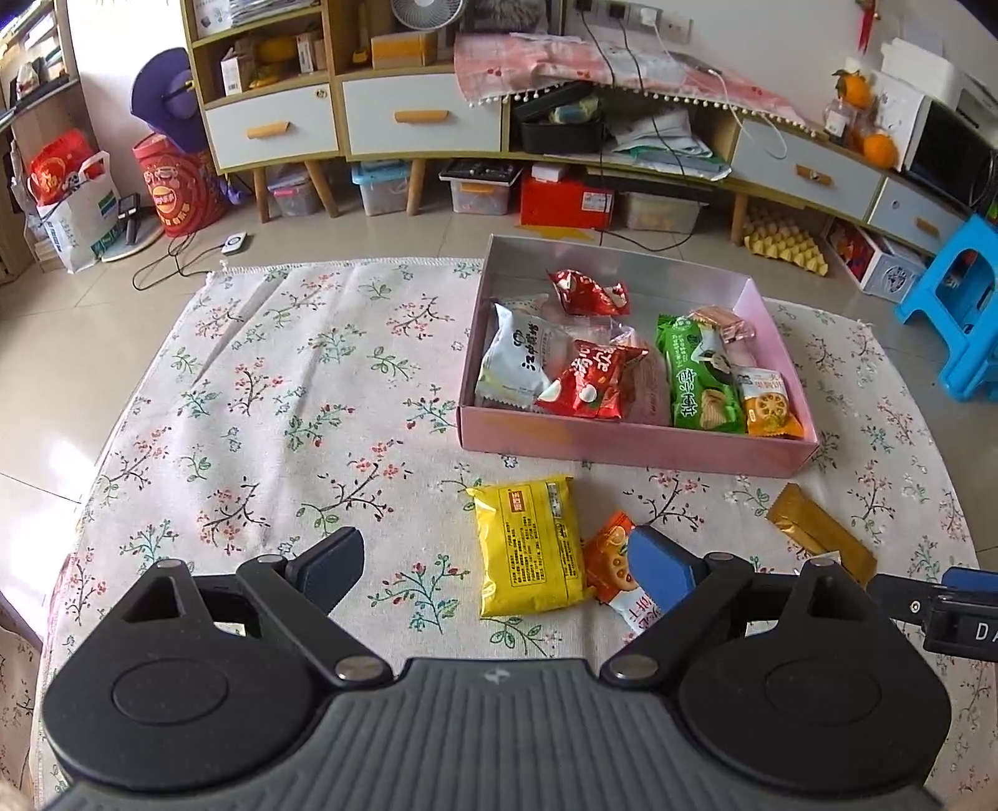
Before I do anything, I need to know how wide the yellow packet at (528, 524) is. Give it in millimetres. ~53 mm.
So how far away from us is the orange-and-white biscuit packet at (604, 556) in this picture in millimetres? ~249 mm.
